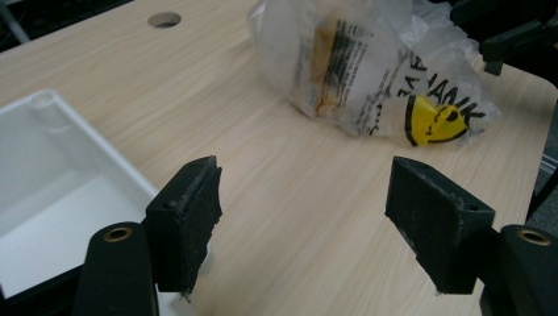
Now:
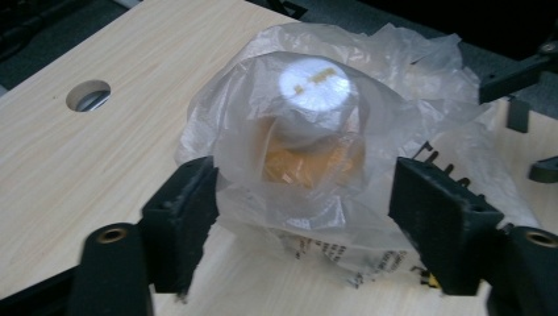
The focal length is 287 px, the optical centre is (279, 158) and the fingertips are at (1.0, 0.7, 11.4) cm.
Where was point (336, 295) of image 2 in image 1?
[342, 146]
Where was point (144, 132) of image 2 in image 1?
[206, 43]
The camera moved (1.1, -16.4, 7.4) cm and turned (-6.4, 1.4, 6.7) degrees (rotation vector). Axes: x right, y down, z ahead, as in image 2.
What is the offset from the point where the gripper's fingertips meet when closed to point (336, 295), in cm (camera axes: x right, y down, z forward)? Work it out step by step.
Match in image 1: (342, 146)
Lens distortion: small
Without the rotation = (342, 146) rotated by (6.4, -1.4, -6.7) degrees = (332, 107)
Disparity in y = 107 − 295 = -188 px
Pixels from centre = 107 − 158 = -51 px
Depth = (focal length × move down − pixels from centre × move ahead) ÷ disparity = (287 × (-16.4) − (-51) × 7.4) ÷ (-188) = (-4706.8 − (-377.4)) ÷ (-188) = -4329.4 ÷ (-188) = 23.0 cm
Right of the camera = (x − centre x) × depth ÷ focal length = (336 − 279) × 23.0 ÷ 287 = 4.6 cm
Down from the camera = (y − centre y) × depth ÷ focal length = (295 − 158) × 23.0 ÷ 287 = 11.0 cm
From the fingertips = (right, down, depth) − fingertips = (4.6, 11.0, 23.0) − (1.0, 0.7, 11.4) = (3.6, 10.3, 11.6) cm
Would the fingertips close on that exact spot? no
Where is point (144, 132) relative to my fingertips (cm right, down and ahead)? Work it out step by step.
Match in image 1: (206, 43)
Lens distortion: small
Without the rotation = (206, 43) rotated by (6.4, -1.4, -6.7) degrees = (179, 13)
Disparity in y = 13 − 132 = -119 px
Pixels from centre = 13 − 158 = -145 px
Depth = (focal length × move down − pixels from centre × move ahead) ÷ disparity = (287 × (-16.4) − (-145) × 7.4) ÷ (-119) = (-4706.8 − (-1073)) ÷ (-119) = -3633.8 ÷ (-119) = 30.5 cm
Right of the camera = (x − centre x) × depth ÷ focal length = (144 − 279) × 30.5 ÷ 287 = -14.3 cm
Down from the camera = (y − centre y) × depth ÷ focal length = (132 − 158) × 30.5 ÷ 287 = -2.8 cm
From the fingertips = (right, down, depth) − fingertips = (-14.3, -2.8, 30.5) − (1.0, 0.7, 11.4) = (-15.3, -3.5, 19.1) cm
Would the fingertips close on that exact spot? no
